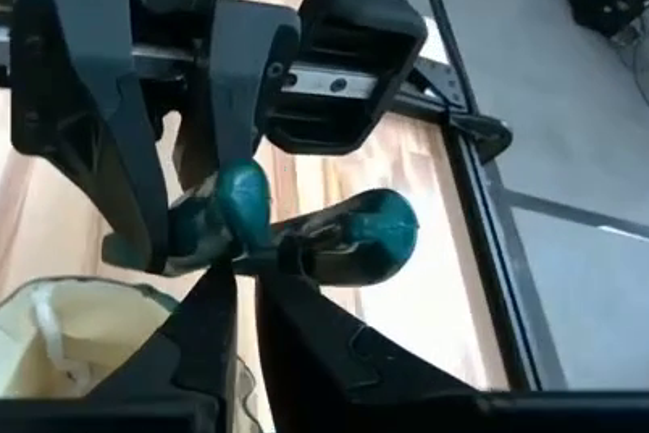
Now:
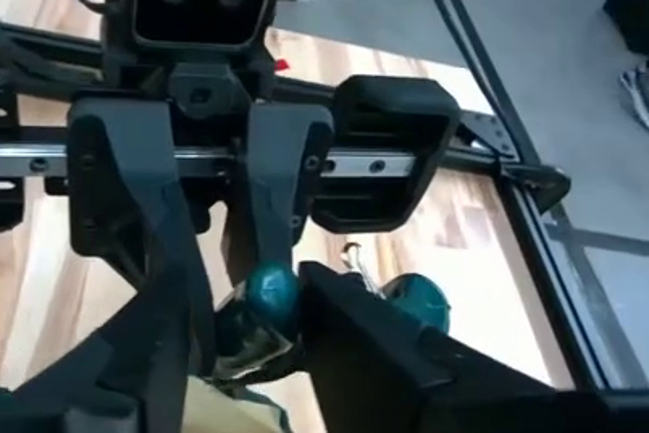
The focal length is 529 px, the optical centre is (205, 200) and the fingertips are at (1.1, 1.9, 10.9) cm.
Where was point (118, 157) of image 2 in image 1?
[69, 41]
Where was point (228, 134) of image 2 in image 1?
[189, 35]
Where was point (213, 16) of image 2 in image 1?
out of view
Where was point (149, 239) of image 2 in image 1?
[99, 130]
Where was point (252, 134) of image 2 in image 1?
[216, 33]
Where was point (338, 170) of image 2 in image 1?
[299, 85]
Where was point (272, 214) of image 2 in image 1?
[233, 116]
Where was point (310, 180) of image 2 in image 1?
[272, 89]
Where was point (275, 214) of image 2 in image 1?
[236, 117]
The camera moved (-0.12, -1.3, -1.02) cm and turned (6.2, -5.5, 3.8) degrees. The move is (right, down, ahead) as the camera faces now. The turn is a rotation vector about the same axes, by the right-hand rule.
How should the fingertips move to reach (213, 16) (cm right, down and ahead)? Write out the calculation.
In image 1: out of view, so can't triangulate
Estimated depth ≈ 17.7 cm
Right of the camera = (x − centre x) × depth / focal length = (213 − 205) × 17.7 / 529 = 0.3 cm
Down from the camera = (y − centre y) × depth / focal length = (16 − 200) × 17.7 / 529 = -6.2 cm
Offset = (right, down, depth) − fingertips = (0.3, -6.2, 17.7) − (1.1, 1.9, 10.9) = (-0.8, -8.1, 6.8) cm
Is that point where the fingertips would close? no
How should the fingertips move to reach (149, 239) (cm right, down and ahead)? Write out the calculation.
In image 1: (99, 130)
Lens distortion: small
Without the rotation = (99, 130) rotated by (-6.2, 5.5, -3.8) degrees = (149, 194)
Shift in y = 194 − 239 = -45 px
Pixels from centre = 194 − 200 = -6 px
Depth = (focal length × move down − pixels from centre × move ahead) / shift = (529 × (-1.3) − (-6) × (-1.02)) / (-45) = (-687.7 − 6.12) / (-45) = -693.82 / (-45) = 15.4 cm
Right of the camera = (x − centre x) × depth / focal length = (149 − 205) × 15.4 / 529 = -1.6 cm
Down from the camera = (y − centre y) × depth / focal length = (239 − 200) × 15.4 / 529 = 1.1 cm
Offset = (right, down, depth) − fingertips = (-1.6, 1.1, 15.4) − (1.1, 1.9, 10.9) = (-2.7, -0.8, 4.5) cm
Is that point where the fingertips would close? no
